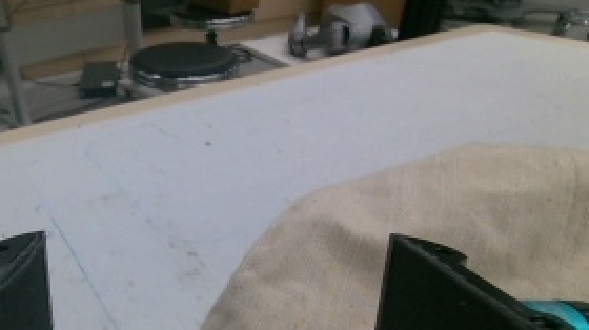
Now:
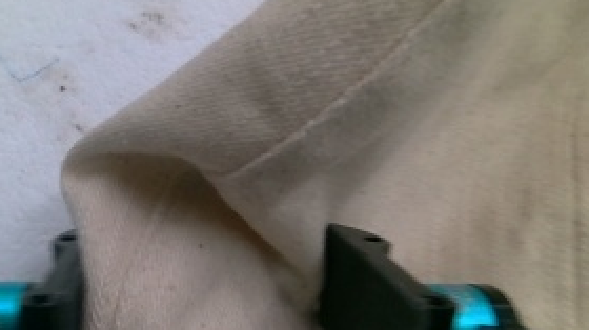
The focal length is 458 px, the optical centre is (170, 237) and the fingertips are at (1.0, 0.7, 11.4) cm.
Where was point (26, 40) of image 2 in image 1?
[139, 329]
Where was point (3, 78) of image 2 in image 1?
out of view
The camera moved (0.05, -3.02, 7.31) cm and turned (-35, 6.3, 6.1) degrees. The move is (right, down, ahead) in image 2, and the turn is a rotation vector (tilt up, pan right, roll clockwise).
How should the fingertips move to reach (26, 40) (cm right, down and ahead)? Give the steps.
Same point in image 1: (139, 329)
Lens distortion: small
With the camera's turn undone = (139, 329) rotated by (35, -6.3, -6.1) degrees = (77, 42)
Shift in x = 77 - 26 = 51 px
Pixels from centre = 77 - 170 = -93 px
Depth = (focal length × move right - pixels from centre × move ahead) / shift = (458 × 0.05 - (-93) × 7.31) / 51 = (22.9 - (-679.83)) / 51 = 702.73 / 51 = 13.8 cm
Right of the camera = (x - centre x) × depth / focal length = (26 - 170) × 13.8 / 458 = -4.3 cm
Down from the camera = (y - centre y) × depth / focal length = (40 - 237) × 13.8 / 458 = -5.9 cm
From the fingertips = (right, down, depth) - fingertips = (-4.3, -5.9, 13.8) - (1.0, 0.7, 11.4) = (-5.3, -6.6, 2.4) cm
Between the fingers? no
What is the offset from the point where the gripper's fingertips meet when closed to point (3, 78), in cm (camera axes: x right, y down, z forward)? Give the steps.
Same point in image 1: out of view, so can't triangulate
Estimated depth ≈ 13.0 cm
Right of the camera = (x - centre x) × depth / focal length = (3 - 170) × 13.0 / 458 = -4.7 cm
Down from the camera = (y - centre y) × depth / focal length = (78 - 237) × 13.0 / 458 = -4.5 cm
From the fingertips = (right, down, depth) - fingertips = (-4.7, -4.5, 13.0) - (1.0, 0.7, 11.4) = (-5.7, -5.2, 1.6) cm
Between the fingers? no
